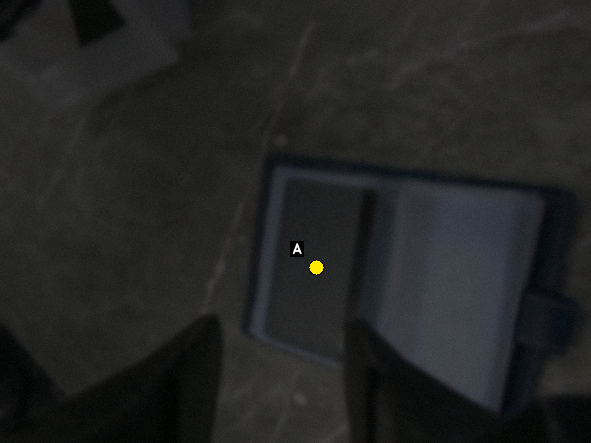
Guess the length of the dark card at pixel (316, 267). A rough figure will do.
84 mm.

